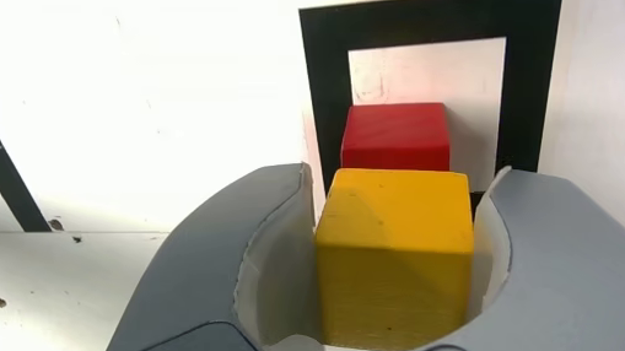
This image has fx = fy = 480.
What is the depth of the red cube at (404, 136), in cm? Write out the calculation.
True span ≈ 3.9 cm
Edges: (344, 136), (448, 136)
Apparent span = 448 − 344 = 104 px
Depth = focal length × true span ÷ apparent span = 480 × 3.9 ÷ 104 = 18.0 cm
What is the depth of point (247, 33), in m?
0.198
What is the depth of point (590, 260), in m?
0.075
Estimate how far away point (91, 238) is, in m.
0.283
